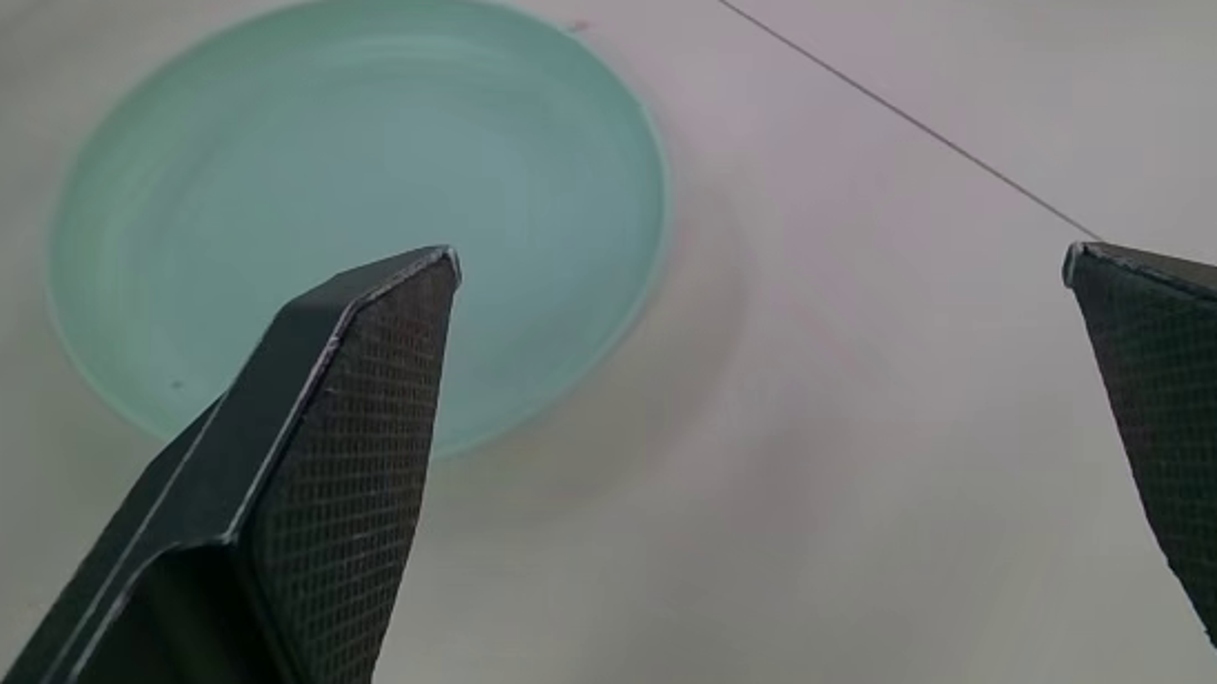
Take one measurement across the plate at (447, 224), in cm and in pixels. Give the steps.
Actual size ≈ 19.8 cm
Opposite edges: (61, 202), (664, 237)
Size in the image = sqrt((664 - 61)^2 + (237 - 202)^2) = 604 px
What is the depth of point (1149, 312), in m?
0.086
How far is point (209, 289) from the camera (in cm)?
28.2
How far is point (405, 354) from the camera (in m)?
0.086
